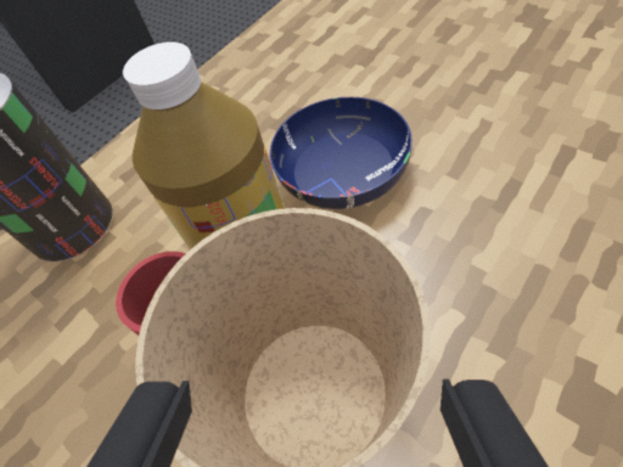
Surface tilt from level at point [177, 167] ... 55°
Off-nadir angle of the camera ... 36°
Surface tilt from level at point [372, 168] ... 0°
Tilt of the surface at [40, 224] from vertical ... 0°
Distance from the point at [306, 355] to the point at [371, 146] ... 17 cm
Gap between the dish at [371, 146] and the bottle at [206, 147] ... 1 cm
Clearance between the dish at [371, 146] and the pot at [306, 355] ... 7 cm
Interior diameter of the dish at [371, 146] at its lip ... 10 cm
